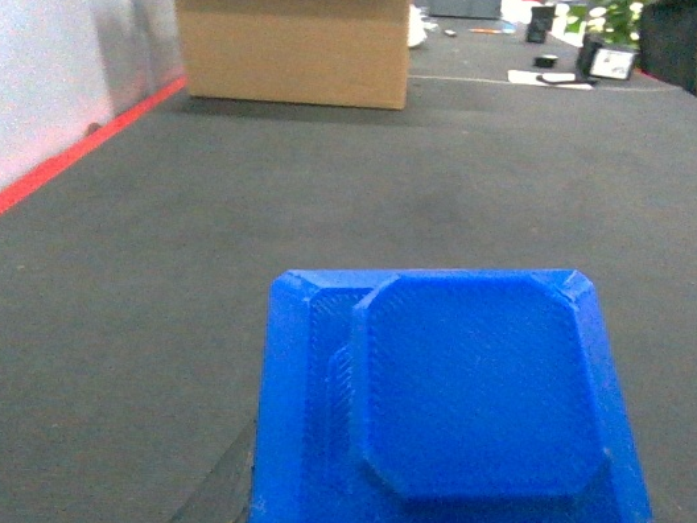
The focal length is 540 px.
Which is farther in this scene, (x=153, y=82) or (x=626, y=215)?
(x=153, y=82)

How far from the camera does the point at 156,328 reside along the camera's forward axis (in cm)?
47.8

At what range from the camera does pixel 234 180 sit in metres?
0.79

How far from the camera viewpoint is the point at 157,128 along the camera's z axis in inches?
39.07

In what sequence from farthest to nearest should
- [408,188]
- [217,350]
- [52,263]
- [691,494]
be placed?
[408,188], [52,263], [217,350], [691,494]

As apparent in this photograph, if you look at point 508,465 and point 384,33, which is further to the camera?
point 384,33

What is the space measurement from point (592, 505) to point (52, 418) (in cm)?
41.4

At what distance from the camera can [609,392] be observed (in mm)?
63

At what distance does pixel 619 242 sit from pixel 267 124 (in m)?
0.66

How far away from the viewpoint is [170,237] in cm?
63.1

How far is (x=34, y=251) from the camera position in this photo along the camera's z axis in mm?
596

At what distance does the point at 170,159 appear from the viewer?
33.72 inches

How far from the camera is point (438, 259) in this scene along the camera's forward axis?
1.956ft

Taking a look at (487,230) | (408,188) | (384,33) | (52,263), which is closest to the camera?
(52,263)

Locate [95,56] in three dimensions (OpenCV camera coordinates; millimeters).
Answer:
(-446, -363, 990)

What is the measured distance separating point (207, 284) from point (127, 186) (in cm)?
29.5

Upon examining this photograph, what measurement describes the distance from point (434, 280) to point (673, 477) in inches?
14.60

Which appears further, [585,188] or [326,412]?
[585,188]

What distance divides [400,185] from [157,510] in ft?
1.86

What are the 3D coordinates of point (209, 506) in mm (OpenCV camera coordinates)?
(-17, 30, 65)

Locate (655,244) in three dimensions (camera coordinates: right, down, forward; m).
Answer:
(0.380, -0.021, 0.644)

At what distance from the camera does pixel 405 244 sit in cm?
62.7
